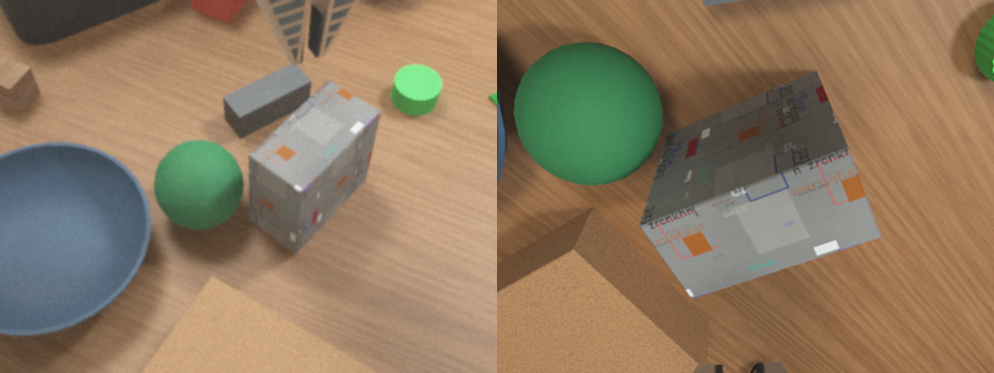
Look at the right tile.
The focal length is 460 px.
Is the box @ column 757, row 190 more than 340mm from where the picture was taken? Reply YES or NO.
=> NO
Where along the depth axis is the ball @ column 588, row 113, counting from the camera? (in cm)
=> 18.5cm
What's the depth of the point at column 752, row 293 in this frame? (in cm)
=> 32.8cm
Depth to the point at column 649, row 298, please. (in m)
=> 0.293m
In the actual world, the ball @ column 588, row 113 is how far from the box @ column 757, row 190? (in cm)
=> 7.5cm
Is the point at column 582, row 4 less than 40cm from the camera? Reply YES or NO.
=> YES
